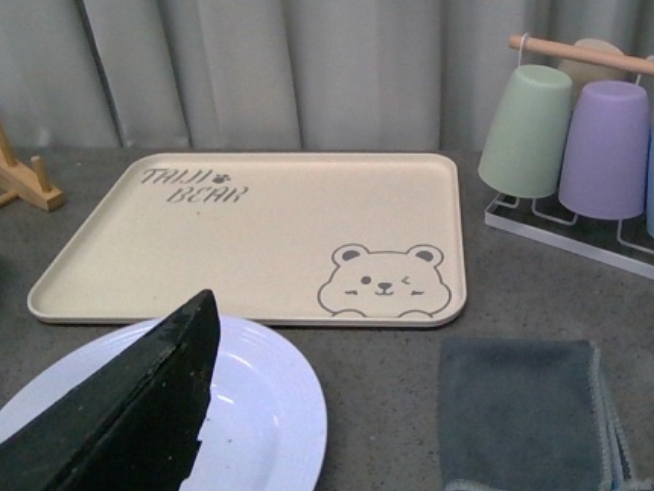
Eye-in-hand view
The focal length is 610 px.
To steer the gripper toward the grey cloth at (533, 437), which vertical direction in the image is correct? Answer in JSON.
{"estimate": "down"}
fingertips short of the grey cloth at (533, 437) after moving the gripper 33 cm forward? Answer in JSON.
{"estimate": false}
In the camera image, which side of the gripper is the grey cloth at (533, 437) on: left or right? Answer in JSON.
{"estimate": "right"}
